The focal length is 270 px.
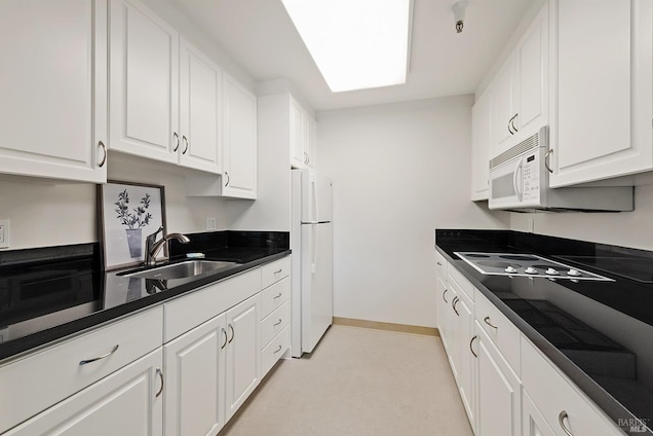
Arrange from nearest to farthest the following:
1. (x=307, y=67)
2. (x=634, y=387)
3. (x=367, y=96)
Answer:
(x=634, y=387)
(x=307, y=67)
(x=367, y=96)

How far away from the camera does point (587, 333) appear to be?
71 cm

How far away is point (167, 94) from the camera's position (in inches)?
60.9

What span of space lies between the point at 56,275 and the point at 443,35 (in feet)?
8.62

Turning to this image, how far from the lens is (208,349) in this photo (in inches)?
54.1

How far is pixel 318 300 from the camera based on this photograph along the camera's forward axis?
103 inches

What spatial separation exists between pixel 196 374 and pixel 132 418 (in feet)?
1.05

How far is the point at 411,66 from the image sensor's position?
227cm

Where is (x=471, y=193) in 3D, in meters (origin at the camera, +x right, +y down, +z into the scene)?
(1.47, -0.24, 2.75)

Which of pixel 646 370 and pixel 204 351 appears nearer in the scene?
pixel 646 370

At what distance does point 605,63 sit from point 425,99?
2002 millimetres

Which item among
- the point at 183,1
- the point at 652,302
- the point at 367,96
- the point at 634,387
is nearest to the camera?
the point at 634,387

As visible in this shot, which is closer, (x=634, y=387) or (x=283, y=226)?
(x=634, y=387)

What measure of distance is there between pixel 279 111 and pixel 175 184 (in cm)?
108

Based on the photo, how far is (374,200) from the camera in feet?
9.97

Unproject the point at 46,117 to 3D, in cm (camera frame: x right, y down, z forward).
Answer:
(-104, -37, 100)

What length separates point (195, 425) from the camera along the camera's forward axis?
1.28 meters

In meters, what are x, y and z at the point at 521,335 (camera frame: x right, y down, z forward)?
(0.64, 0.39, 0.89)

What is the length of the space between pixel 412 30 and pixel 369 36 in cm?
35

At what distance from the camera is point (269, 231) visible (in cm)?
248

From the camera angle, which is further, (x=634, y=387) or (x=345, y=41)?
(x=345, y=41)

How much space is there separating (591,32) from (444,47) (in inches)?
42.9

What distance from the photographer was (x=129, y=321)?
956 mm
